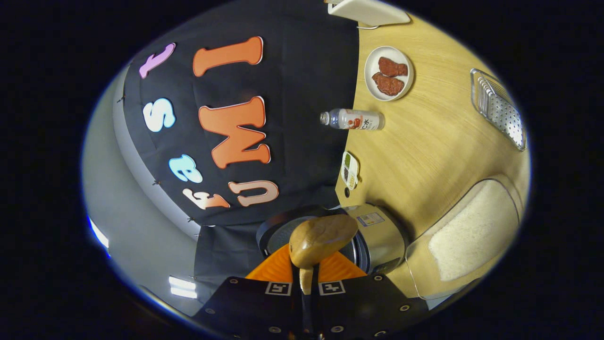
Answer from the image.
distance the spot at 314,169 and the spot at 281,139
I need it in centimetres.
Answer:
30.0 centimetres
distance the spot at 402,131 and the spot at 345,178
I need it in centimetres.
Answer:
49.5 centimetres
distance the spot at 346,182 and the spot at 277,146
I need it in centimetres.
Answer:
41.5 centimetres
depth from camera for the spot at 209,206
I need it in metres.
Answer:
0.973 metres
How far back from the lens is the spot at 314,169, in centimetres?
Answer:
89.0 centimetres
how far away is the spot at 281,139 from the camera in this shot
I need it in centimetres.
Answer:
70.1 centimetres
